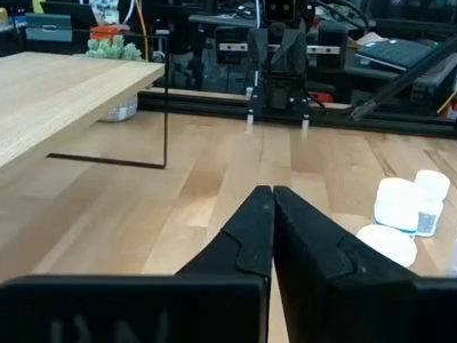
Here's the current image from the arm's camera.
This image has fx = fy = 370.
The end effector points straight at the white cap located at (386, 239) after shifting 11.1cm right and 12.4cm down.
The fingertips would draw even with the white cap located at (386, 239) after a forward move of 16.1cm.
